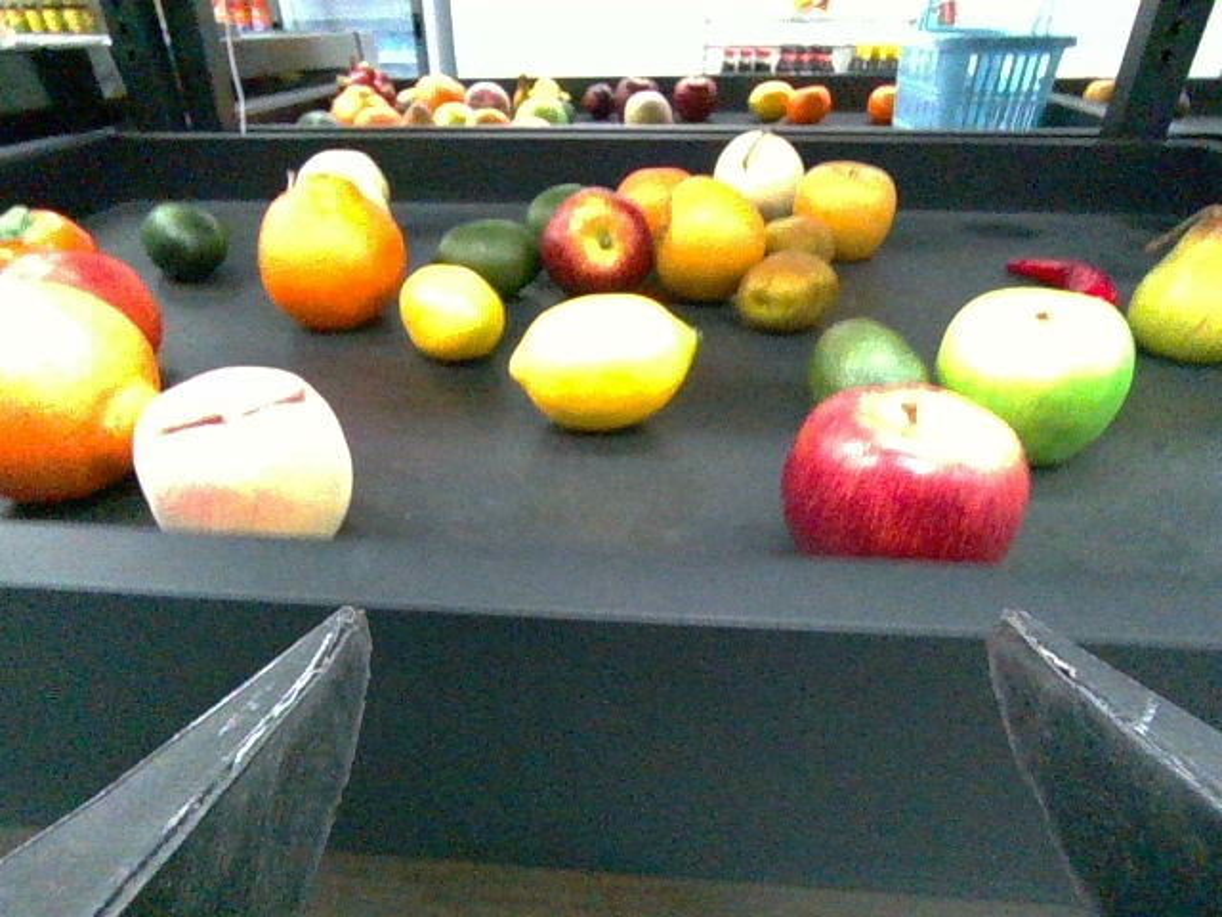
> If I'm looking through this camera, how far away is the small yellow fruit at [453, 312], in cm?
That's 43.9 cm.
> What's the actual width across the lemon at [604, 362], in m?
Probably around 0.076 m.
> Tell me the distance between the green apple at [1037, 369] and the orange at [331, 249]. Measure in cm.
40.2 cm or so.
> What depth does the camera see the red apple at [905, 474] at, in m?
Roughly 0.233 m from the viewpoint.
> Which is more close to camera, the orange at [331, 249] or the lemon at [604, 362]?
The lemon is nearer the lens.
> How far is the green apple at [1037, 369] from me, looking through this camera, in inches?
Somewhere near 12.7 in.
